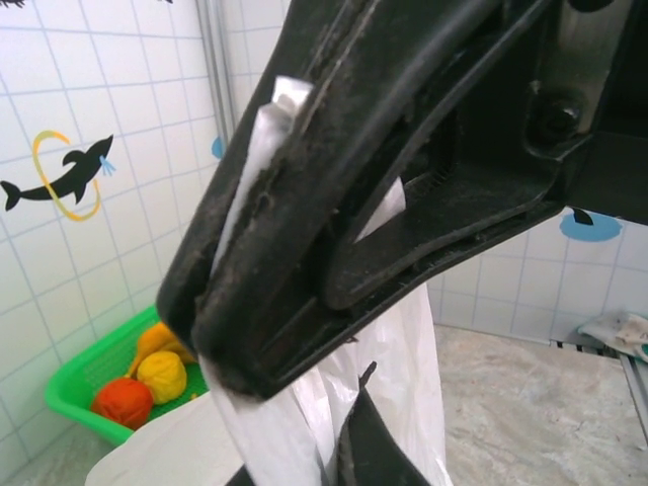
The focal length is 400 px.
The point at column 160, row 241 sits 71.3 centimeters from the camera.
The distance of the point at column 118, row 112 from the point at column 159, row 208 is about 17.0 centimeters.
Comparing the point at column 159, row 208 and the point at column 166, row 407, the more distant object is the point at column 159, row 208.
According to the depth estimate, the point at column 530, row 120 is 7.4 centimeters from the camera.
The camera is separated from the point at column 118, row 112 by 60.6 centimeters.
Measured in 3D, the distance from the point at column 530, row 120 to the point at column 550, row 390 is 62.1 centimeters.
